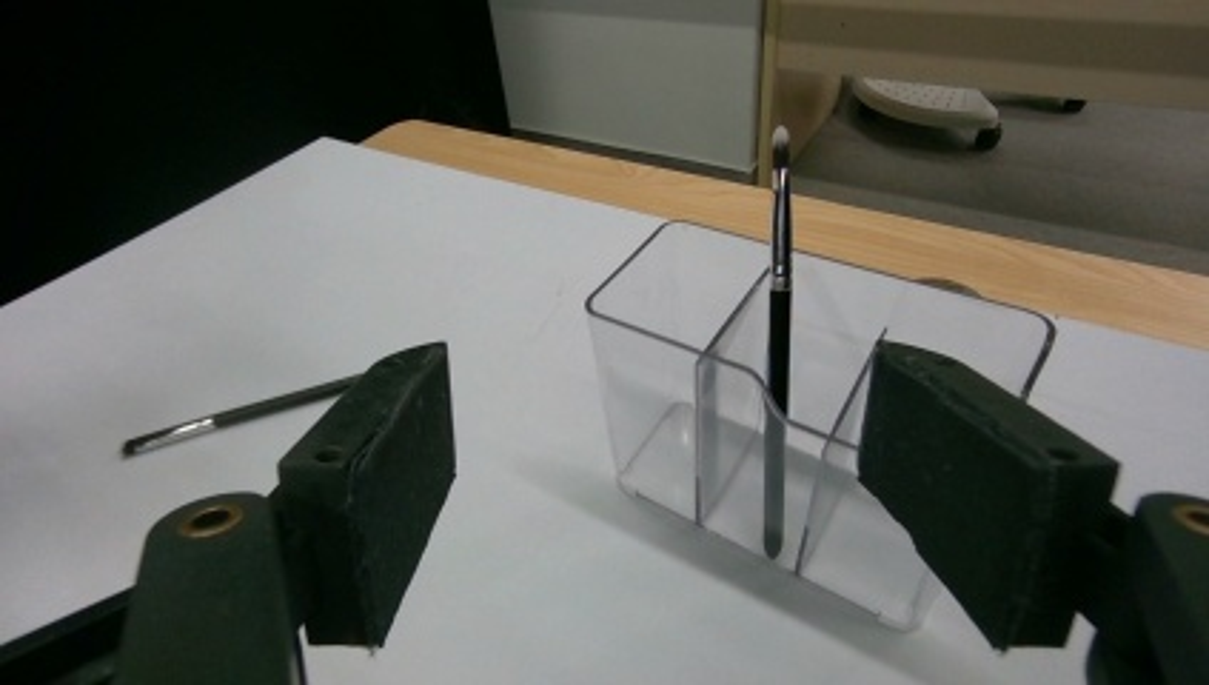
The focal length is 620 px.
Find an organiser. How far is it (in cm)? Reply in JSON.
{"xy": [677, 306], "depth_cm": 24.7}
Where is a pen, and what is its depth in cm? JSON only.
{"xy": [198, 426], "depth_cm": 31.9}
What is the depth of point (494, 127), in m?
1.576
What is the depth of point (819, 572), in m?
0.220
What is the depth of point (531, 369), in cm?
32.9
